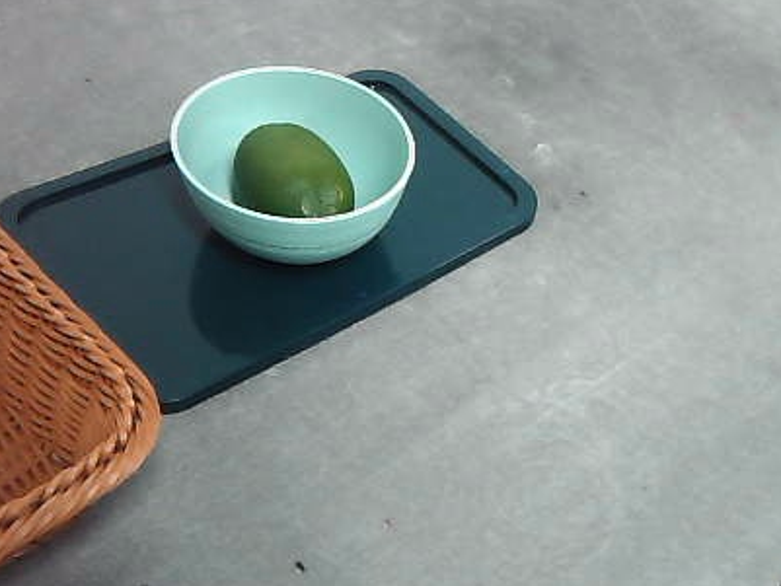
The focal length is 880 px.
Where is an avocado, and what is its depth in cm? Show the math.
Location: (289, 174)
Opposite edges: (234, 170), (345, 170)
Size in the image = 345 - 234 = 111 px
Actual size ≈ 5.8 cm
Depth = focal length * actual size / size in the image = 880 * 5.8 / 111 = 46.0 cm
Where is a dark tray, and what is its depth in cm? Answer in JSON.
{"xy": [207, 314], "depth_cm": 44.8}
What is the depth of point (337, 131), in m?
0.50
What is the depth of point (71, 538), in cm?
37.0
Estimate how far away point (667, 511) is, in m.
0.42
